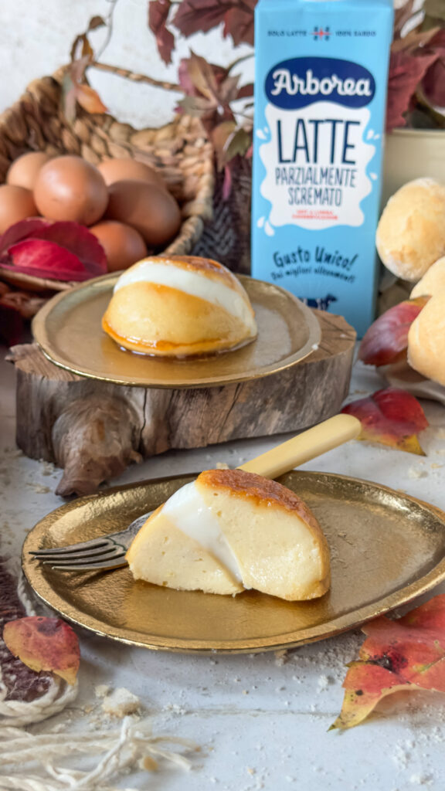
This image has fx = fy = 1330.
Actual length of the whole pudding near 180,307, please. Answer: 7 centimeters
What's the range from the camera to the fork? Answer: 60 centimeters
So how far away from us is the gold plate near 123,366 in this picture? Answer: 65 centimeters
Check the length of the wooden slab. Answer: 17 centimeters
